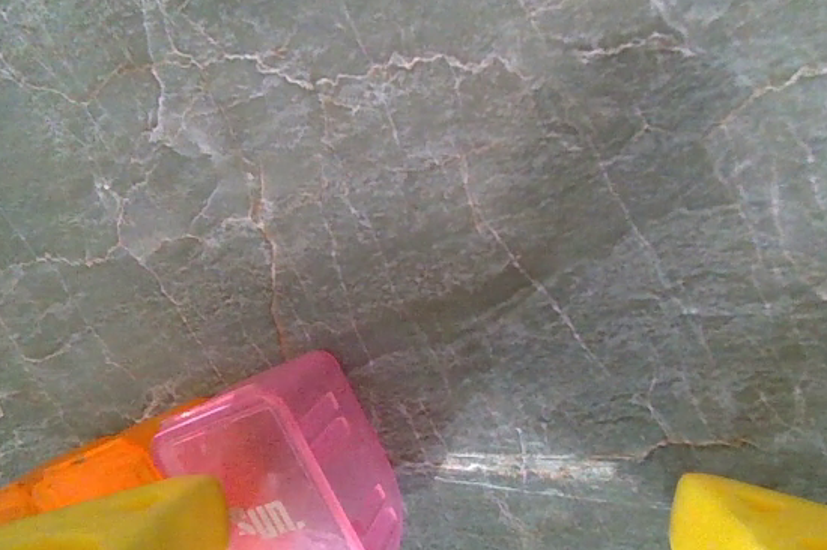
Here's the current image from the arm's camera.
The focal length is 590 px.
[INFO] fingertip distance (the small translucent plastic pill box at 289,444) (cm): 3
